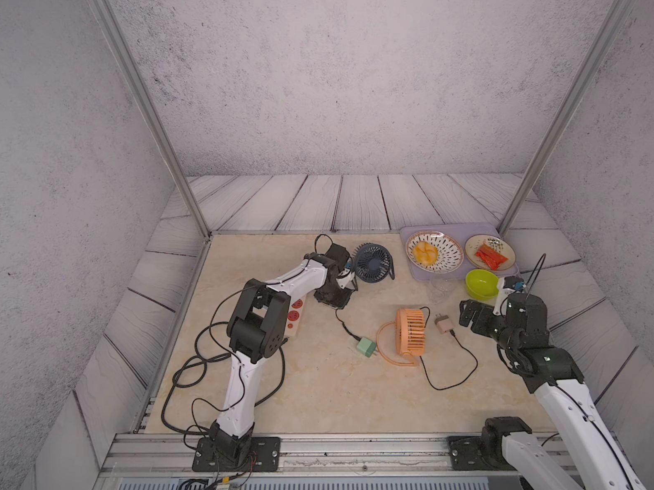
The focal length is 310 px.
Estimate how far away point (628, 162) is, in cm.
72.7
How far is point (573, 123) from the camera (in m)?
0.894
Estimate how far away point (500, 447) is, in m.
0.642
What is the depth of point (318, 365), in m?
0.894
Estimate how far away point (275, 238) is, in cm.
122.6
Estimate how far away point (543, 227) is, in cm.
103.2
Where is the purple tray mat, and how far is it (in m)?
(464, 232), 1.220 m
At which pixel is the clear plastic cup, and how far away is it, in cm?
(441, 286), 103.8 cm
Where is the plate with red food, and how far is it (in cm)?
(486, 252), 113.1 cm
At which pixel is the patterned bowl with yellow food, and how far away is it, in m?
(434, 251), 1.122 m
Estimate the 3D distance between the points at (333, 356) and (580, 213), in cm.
80.2
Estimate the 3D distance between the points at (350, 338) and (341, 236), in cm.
43.7
